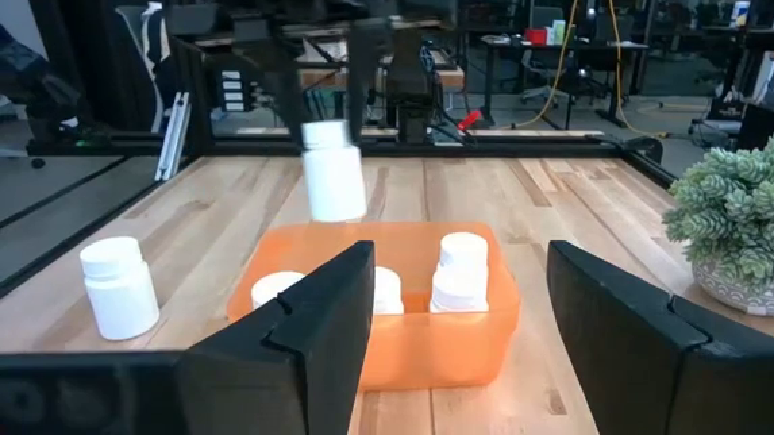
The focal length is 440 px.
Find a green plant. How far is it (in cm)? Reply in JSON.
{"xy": [766, 216], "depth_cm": 32.4}
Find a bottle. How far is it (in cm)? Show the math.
Location: (331, 156)
Edges: (326, 121), (340, 220)
Size in the image = sqrt((340 - 326)^2 + (220 - 121)^2) = 100 px
Actual size: about 7.0 cm
Depth = focal length * actual size / size in the image = 440 * 7.0 / 100 = 30.8 cm
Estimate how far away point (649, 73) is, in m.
3.951
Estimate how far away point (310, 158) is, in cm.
29.9
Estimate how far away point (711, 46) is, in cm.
381.0
